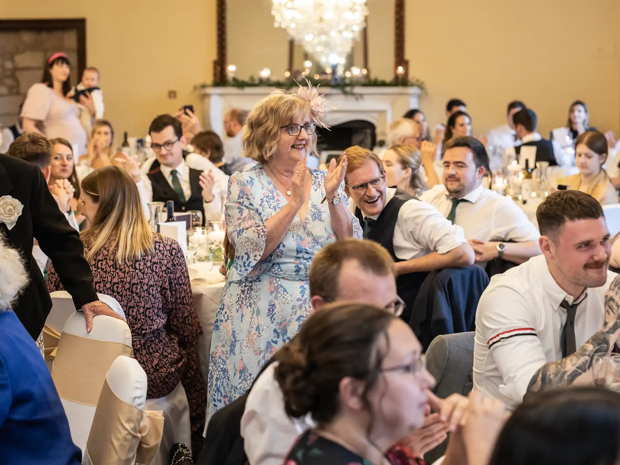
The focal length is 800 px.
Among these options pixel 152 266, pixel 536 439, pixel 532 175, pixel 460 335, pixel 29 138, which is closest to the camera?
pixel 536 439

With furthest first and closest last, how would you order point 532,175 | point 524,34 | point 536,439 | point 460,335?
point 524,34, point 532,175, point 460,335, point 536,439

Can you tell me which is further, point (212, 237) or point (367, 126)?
point (367, 126)

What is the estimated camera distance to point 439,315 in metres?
3.16

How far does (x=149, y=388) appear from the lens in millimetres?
3209

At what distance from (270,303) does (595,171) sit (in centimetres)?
383

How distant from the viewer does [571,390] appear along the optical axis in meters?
1.00

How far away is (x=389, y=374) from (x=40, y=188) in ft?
5.92

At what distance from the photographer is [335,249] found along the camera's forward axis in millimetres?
1795

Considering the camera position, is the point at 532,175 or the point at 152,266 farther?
the point at 532,175

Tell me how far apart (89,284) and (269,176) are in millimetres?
702

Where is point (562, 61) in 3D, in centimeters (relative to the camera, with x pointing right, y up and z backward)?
(335, 227, -1060)

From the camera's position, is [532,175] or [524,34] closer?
[532,175]

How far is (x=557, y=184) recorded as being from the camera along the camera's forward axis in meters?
6.45

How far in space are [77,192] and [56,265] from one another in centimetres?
232

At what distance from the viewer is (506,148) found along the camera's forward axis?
8.51 m

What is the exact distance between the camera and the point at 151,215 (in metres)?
4.52

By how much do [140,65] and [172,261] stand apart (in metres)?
8.18

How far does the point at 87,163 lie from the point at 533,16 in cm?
664

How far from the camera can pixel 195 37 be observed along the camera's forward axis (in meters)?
10.9

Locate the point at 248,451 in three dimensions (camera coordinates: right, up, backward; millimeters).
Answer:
(-116, -418, -1525)

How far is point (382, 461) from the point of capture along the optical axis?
1287 millimetres

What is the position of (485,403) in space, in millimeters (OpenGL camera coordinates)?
(306, -298, -1391)
